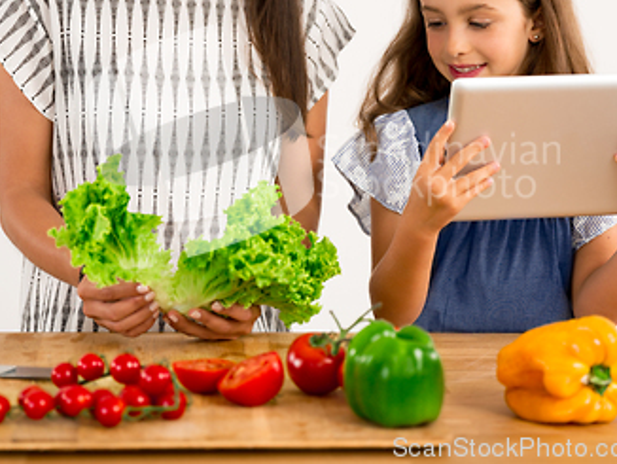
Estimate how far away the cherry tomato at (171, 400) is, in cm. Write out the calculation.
Opposite edges: (171, 386), (171, 420)
True span ≈ 3.8 cm
Apparent span = 420 - 386 = 34 px
Focal length ≈ 890 px
Distance = focal length * true span / apparent span = 890 * 3.8 / 34 = 99.5 cm
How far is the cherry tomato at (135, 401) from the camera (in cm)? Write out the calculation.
Opposite edges: (134, 385), (134, 418)
True span ≈ 3.6 cm
Apparent span = 418 - 385 = 33 px
Distance = focal length * true span / apparent span = 890 * 3.6 / 33 = 97.1 cm
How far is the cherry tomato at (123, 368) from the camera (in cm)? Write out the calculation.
Opposite edges: (126, 352), (126, 385)
True span ≈ 3.8 cm
Apparent span = 385 - 352 = 33 px
Distance = focal length * true span / apparent span = 890 * 3.8 / 33 = 102.5 cm
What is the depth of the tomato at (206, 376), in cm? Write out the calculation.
Opposite edges: (172, 364), (234, 364)
True span ≈ 7.4 cm
Apparent span = 234 - 172 = 62 px
Distance = focal length * true span / apparent span = 890 * 7.4 / 62 = 106.2 cm
